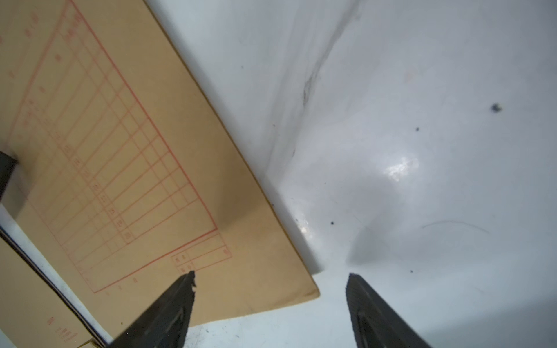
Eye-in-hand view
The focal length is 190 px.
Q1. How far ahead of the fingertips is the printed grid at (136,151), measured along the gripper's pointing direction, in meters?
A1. The printed grid at (136,151) is 0.053 meters ahead.

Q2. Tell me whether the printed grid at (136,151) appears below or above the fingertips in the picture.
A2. In the picture, the printed grid at (136,151) is above the fingertips.

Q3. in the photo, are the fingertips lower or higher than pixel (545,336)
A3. In the photo, the fingertips appear higher than pixel (545,336).

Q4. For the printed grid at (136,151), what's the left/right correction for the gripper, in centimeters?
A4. Maybe 8.7 centimeters left.

